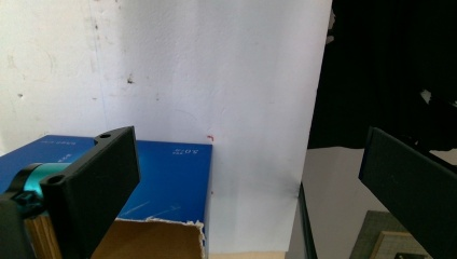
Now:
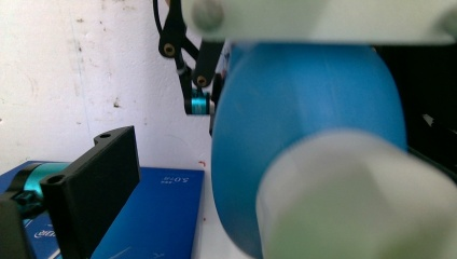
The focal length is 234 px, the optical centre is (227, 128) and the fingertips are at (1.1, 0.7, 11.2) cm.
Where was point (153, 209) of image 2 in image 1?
[167, 175]
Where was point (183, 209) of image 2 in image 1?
[195, 175]
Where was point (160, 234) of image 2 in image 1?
[175, 193]
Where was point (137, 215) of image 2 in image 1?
[152, 178]
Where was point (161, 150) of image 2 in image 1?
[171, 124]
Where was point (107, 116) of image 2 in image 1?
[121, 91]
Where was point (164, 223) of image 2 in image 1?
[178, 185]
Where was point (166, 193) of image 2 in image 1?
[178, 162]
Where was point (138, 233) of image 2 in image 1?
[155, 192]
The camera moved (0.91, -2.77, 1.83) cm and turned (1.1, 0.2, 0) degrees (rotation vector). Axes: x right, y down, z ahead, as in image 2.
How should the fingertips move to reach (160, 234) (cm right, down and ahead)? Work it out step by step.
In image 1: (175, 193)
Lens distortion: small
Corrected for the turn = (175, 193) rotated by (-1.1, -0.2, 0) degrees = (174, 198)
Disparity in y = 198 − 234 = -36 px
Pixels from centre = 198 − 128 = 70 px
Depth = (focal length × move down − pixels from centre × move ahead) ÷ disparity = (234 × (-2.77) − 70 × 1.83) ÷ (-36) = (-648.18 − 128.1) ÷ (-36) = -776.28 ÷ (-36) = 21.6 cm
Right of the camera = (x − centre x) × depth ÷ focal length = (160 − 227) × 21.6 ÷ 234 = -6.2 cm
Down from the camera = (y − centre y) × depth ÷ focal length = (234 − 128) × 21.6 ÷ 234 = 9.8 cm
Offset = (right, down, depth) − fingertips = (-6.2, 9.8, 21.6) − (1.1, 0.7, 11.2) = (-7.3, 9.1, 10.4) cm
Between the fingers? no
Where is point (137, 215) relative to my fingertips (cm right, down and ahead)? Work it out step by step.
In image 1: (152, 178)
Lens distortion: small
Corrected for the turn = (152, 178) rotated by (-1.1, -0.2, 0) degrees = (151, 183)
Disparity in y = 183 − 215 = -32 px
Pixels from centre = 183 − 128 = 55 px
Depth = (focal length × move down − pixels from centre × move ahead) ÷ disparity = (234 × (-2.77) − 55 × 1.83) ÷ (-32) = (-648.18 − 100.65) ÷ (-32) = -748.83 ÷ (-32) = 23.4 cm
Right of the camera = (x − centre x) × depth ÷ focal length = (137 − 227) × 23.4 ÷ 234 = -9.0 cm
Down from the camera = (y − centre y) × depth ÷ focal length = (215 − 128) × 23.4 ÷ 234 = 8.7 cm
Offset = (right, down, depth) − fingertips = (-9.0, 8.7, 23.4) − (1.1, 0.7, 11.2) = (-10.1, 8.0, 12.2) cm
Between the fingers? no
